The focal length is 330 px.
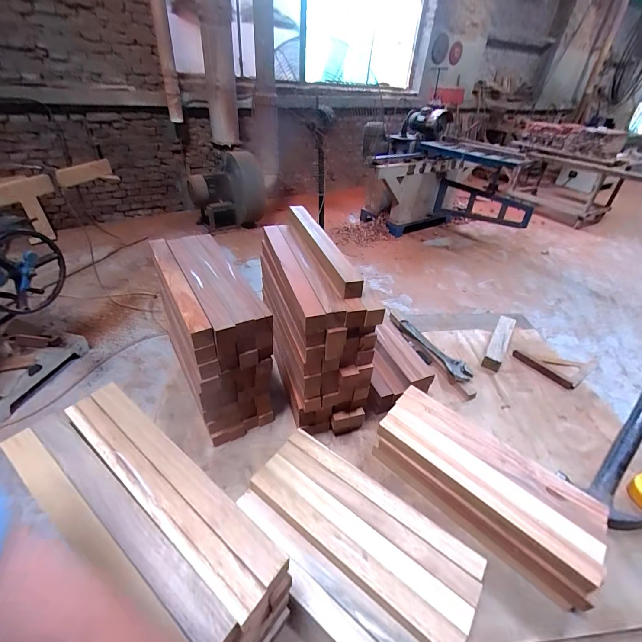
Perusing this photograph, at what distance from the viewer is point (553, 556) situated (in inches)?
16.91

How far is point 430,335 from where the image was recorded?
2.956 feet

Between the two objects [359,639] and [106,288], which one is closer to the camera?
[359,639]

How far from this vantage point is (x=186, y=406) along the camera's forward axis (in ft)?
2.259

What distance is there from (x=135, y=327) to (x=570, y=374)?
2.014m

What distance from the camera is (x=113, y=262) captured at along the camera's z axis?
2495mm

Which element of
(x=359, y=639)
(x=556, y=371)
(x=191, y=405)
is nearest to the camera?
(x=359, y=639)

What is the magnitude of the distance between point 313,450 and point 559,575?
36.1cm

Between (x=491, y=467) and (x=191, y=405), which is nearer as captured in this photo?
(x=491, y=467)

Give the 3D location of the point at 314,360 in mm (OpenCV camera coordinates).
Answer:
(-10, 62, 521)

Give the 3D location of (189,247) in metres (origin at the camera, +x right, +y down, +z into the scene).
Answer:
(-0.260, -0.146, 0.657)

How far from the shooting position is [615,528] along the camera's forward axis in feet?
1.737

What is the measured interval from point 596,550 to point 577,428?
1.033ft

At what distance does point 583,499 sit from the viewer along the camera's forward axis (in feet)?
1.595

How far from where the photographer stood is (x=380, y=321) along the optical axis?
497 mm

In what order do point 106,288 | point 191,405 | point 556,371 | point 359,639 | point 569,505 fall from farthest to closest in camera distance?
point 106,288 > point 556,371 > point 191,405 > point 569,505 > point 359,639

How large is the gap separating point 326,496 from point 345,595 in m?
0.117

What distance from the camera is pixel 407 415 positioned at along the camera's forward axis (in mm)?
593

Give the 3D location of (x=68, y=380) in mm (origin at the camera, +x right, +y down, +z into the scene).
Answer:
(-1274, 298, 1681)

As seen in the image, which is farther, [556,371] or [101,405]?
[556,371]

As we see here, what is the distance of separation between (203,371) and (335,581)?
33.8cm

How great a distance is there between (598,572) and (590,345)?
2.093 m

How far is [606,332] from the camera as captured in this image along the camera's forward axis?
7.065 feet
